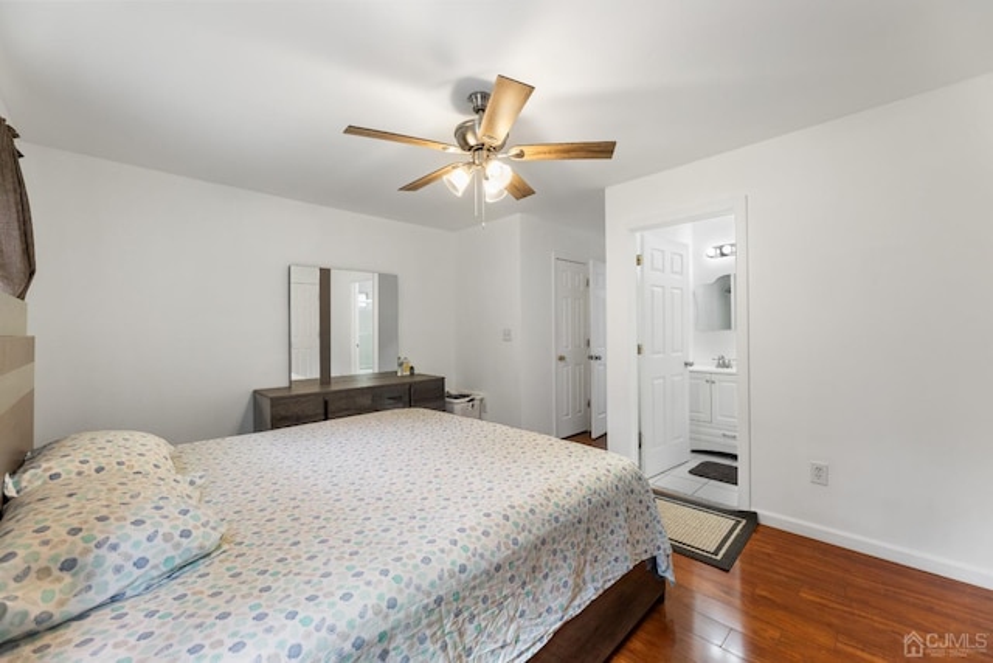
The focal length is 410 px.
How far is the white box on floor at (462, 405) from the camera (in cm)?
406.2
